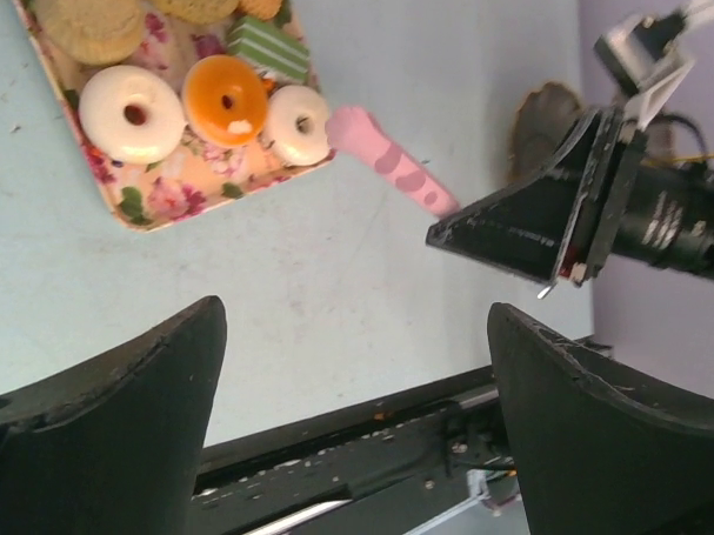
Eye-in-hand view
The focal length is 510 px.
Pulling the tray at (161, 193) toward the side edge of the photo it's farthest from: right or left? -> Right
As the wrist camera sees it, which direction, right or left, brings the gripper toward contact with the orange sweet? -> Left
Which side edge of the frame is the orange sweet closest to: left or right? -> Left
